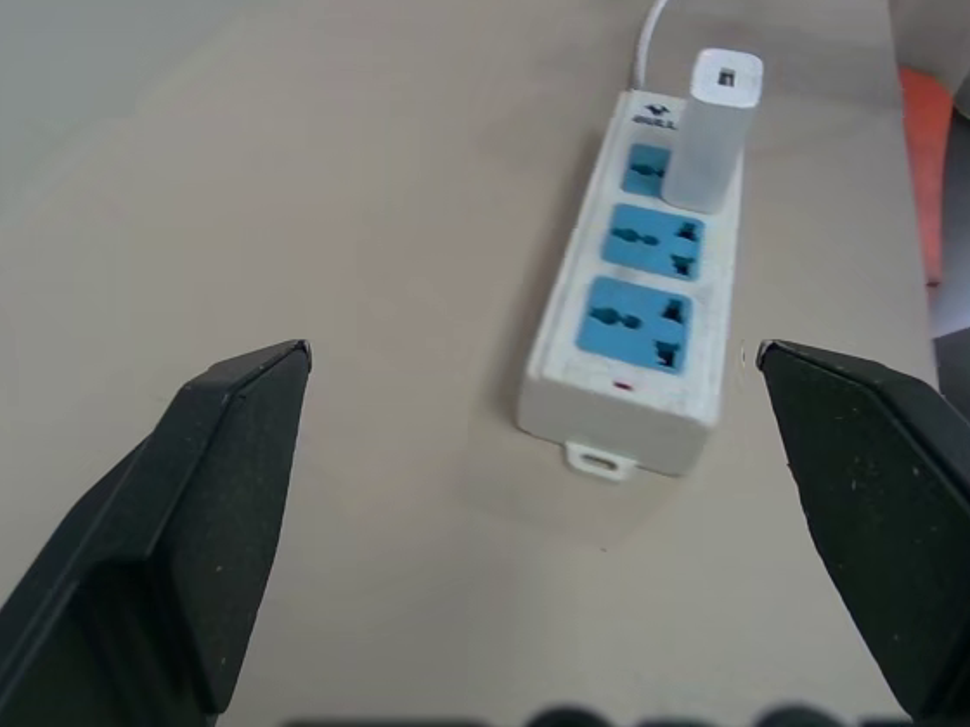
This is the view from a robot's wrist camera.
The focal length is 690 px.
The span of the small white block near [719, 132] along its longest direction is 0.06m.
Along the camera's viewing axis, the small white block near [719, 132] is 0.22m out.
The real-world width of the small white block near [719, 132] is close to 0.02m.
